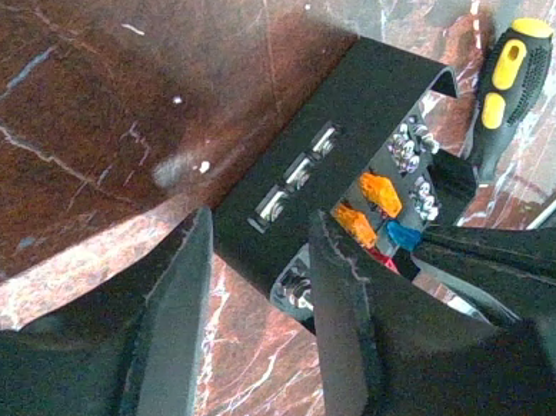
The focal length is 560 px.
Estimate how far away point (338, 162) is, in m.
0.161
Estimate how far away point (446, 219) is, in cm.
22.3
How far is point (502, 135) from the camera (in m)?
0.261
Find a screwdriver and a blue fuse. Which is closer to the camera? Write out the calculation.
Screwdriver: pixel (512, 75), depth ≈ 24.2 cm
Blue fuse: pixel (408, 238), depth ≈ 19.7 cm
Compare the depths: 19.7 < 24.2
Closer to the camera: blue fuse
